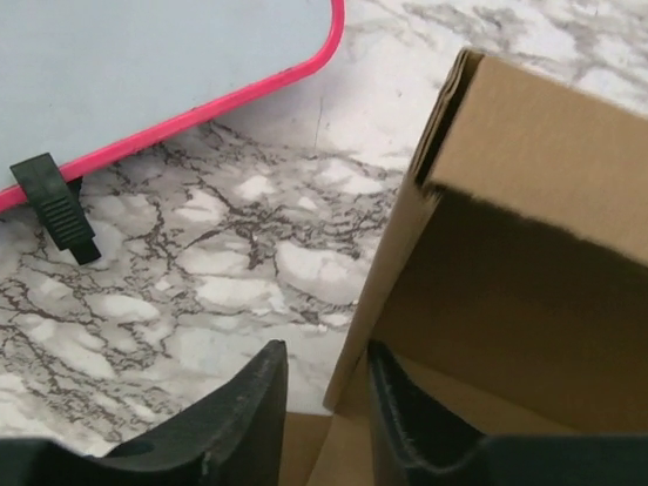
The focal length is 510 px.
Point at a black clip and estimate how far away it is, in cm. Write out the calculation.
Pixel: (56, 208)
Edges: (36, 156), (89, 262)
Span in the image = sqrt((89 - 36)^2 + (262 - 156)^2) = 119 px
True span: about 4.1 cm
Depth = focal length * true span / span in the image = 510 * 4.1 / 119 = 17.6 cm
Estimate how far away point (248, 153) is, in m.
0.225
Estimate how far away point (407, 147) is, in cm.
23.8
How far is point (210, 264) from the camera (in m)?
0.201
